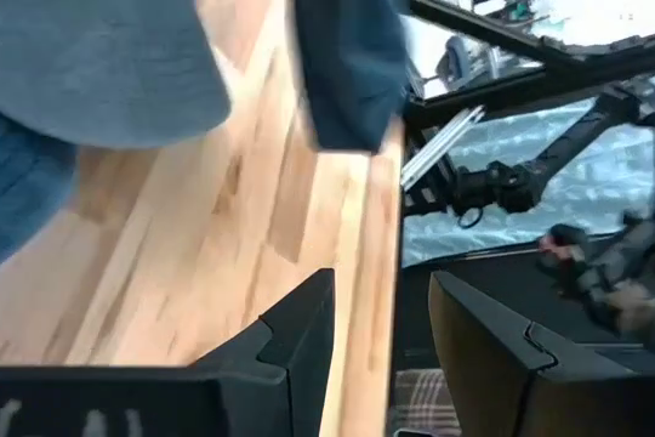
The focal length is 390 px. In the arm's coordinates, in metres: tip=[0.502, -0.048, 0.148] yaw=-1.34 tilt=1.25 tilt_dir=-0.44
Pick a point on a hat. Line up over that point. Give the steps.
Hat: pixel (94, 71)
Going straight down, the gripper lands at: (98, 338)
Error right in the image ≈ -0.060 m
Error up in the image ≈ 0.068 m
Image right, in the arm's axes = (cos(yaw), sin(yaw)) = (cos(-1.34), sin(-1.34)) = (0.229, -0.973)
Image up, in the arm's axes = (-sin(yaw), cos(yaw)) = (0.973, 0.229)
Move = error right × image right + error up × image up = -0.060 × (0.229, -0.973) + 0.068 × (0.973, 0.229) = (0.052, 0.074) m
Goal = tip + move = (0.502, -0.048) + (0.052, 0.074) = (0.554, 0.026) m
Length of the move = √(0.052² + 0.074²) = 0.090 m
Lined up before the move (within 0.02 m)? 0.090 ≥ 0.02, so no
